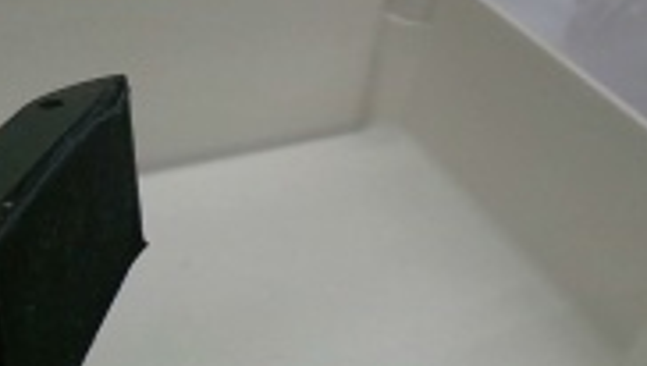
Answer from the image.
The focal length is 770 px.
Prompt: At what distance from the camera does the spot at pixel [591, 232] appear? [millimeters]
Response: 272 mm

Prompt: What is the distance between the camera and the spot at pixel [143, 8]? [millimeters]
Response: 271 mm

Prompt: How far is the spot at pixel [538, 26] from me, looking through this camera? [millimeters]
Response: 479 mm

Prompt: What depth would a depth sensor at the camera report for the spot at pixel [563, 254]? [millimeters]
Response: 285 mm

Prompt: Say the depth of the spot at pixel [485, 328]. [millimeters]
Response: 277 mm

